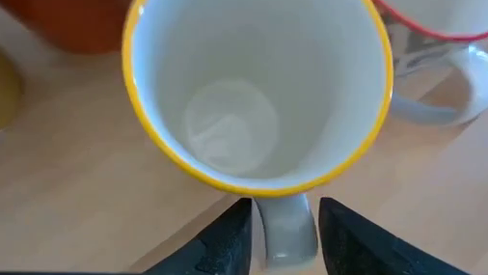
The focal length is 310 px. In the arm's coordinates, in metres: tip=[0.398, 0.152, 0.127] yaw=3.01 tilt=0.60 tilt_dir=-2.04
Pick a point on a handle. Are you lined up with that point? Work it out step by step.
Handle: pixel (287, 220)
Where the gripper would land if lowered straight down: (284, 208)
Offset right in the picture ~ -0.001 m
Offset up in the picture ~ -0.004 m
Picture right, in the arm's axes = (cos(yaw), sin(yaw)) = (cos(3.01), sin(3.01)) = (-0.991, 0.131)
Picture up, in the arm's axes = (-sin(yaw), cos(yaw)) = (-0.131, -0.991)
Move = offset right * picture right + offset up * picture up = -0.001 * (-0.991, 0.131) + (-0.004) * (-0.131, -0.991) = (0.002, 0.004) m
Goal = tip + move = (0.398, 0.152) + (0.002, 0.004) = (0.400, 0.156) m
Distance to move = sqrt(0.002**2 + 0.004**2) = 0.004 m
Lined up (within 0.02 m)? 0.004 < 0.02, so yes
